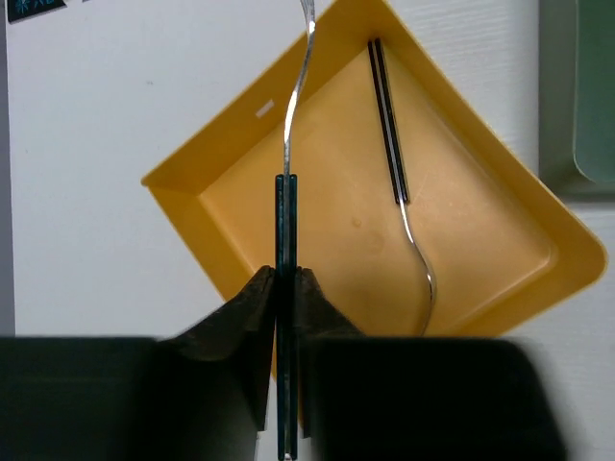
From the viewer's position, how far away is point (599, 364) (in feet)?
0.724

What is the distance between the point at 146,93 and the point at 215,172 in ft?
0.351

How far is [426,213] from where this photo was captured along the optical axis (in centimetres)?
25.0

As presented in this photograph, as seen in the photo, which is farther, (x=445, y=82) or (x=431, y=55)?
(x=431, y=55)

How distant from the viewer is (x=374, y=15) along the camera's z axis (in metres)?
0.225

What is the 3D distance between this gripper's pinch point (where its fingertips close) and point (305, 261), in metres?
0.125

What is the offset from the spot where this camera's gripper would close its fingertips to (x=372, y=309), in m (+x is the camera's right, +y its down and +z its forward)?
(0.055, 0.035, 0.110)

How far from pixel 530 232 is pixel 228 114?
20.1 cm

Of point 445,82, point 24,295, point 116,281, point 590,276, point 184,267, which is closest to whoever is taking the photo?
point 590,276

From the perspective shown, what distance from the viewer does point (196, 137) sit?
0.234m

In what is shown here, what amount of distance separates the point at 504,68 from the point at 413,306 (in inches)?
6.50

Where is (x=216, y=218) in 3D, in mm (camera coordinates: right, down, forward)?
(-65, -12, 296)

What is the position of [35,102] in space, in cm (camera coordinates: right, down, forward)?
(-25.8, -12.8, 36.2)

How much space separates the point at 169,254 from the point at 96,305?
9.0 centimetres

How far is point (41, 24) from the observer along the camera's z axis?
14.25 inches

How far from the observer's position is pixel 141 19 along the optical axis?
0.327m

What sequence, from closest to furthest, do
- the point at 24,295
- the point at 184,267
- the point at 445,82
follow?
the point at 445,82
the point at 184,267
the point at 24,295

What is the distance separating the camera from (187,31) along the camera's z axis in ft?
1.023

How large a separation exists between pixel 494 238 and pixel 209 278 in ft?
0.595

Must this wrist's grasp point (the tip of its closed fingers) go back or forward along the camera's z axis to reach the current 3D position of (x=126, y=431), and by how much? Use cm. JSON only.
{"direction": "back", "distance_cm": 11.9}

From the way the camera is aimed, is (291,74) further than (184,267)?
No

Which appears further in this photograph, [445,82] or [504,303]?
[504,303]

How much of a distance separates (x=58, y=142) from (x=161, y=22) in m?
0.149

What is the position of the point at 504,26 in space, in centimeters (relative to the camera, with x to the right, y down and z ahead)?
(13.2, -13.4, 24.0)

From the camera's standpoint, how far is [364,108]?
0.864ft

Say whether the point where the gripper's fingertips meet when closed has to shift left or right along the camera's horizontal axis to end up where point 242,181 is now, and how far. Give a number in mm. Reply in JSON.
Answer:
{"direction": "left", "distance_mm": 39}

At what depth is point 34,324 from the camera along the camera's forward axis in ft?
1.171
